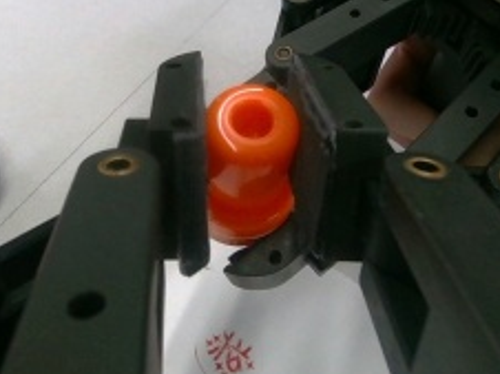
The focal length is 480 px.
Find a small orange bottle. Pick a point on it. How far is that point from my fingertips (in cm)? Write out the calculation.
Where the fingertips would meet: at (233, 121), depth ≈ 10.8 cm
Small orange bottle: at (253, 125), depth ≈ 9.9 cm
Forward = object depth - fingertip depth = 9.9 - 10.8 = -0.9 cm
Right of the fingertips ≈ 0.4 cm
Down from the fingertips ≈ 0.1 cm
Distance = sqrt(forward^2 + right^2 + down^2) = sqrt((-0.9)^2 + 0.4^2 + 0.1^2) = 1.0 cm
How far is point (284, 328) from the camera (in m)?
0.176
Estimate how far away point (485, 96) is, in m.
0.114
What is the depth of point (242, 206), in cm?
10.1
